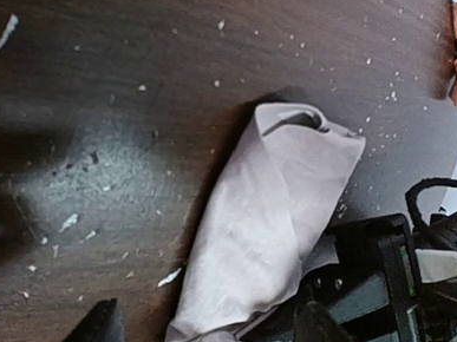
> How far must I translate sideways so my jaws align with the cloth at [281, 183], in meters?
right: 0.029 m
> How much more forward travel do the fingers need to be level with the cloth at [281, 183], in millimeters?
about 73 mm
